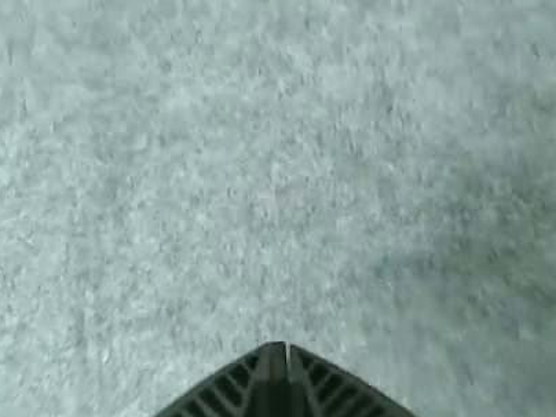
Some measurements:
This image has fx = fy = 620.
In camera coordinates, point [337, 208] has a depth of 27.2 cm.
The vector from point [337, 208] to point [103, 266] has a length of 10.8 cm.
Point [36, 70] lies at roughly 32.0 cm from the camera.
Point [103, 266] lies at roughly 28.3 cm from the camera.
